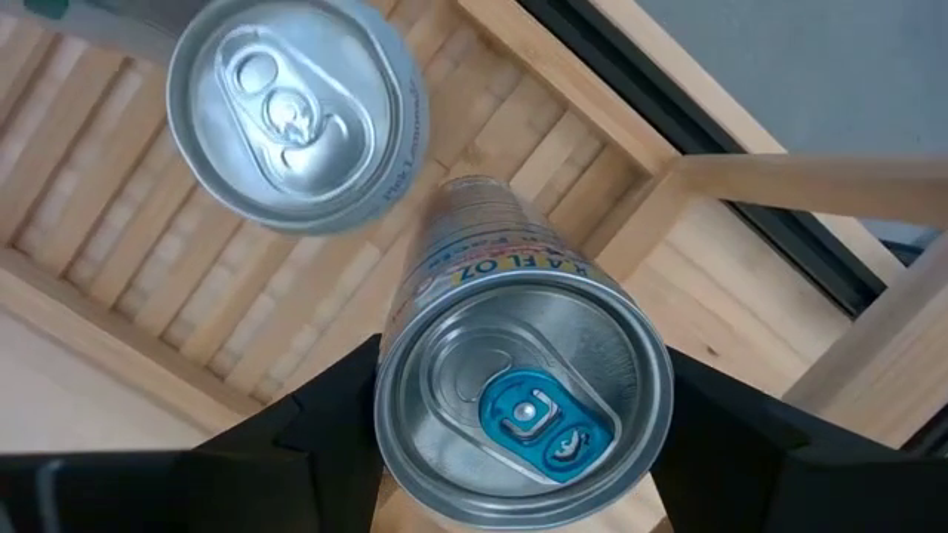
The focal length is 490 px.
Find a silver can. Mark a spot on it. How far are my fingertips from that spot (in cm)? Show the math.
Where the fingertips would meet: pixel (516, 352), depth ~ 10.9 cm
Silver can: pixel (298, 101), depth ~ 11.3 cm
Forward = object depth - fingertip depth = 11.3 - 10.9 = 0.4 cm
Right of the fingertips ~ -5.1 cm
Down from the fingertips ~ -5.8 cm
Straight-line distance = sqrt(forward**2 + right**2 + down**2) = sqrt(0.4**2 + (-5.1)**2 + (-5.8)**2) = 7.7 cm
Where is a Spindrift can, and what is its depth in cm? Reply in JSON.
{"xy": [525, 385], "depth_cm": 7.9}
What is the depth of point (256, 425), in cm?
6.5
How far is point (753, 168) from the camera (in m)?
0.192
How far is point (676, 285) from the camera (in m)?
0.265
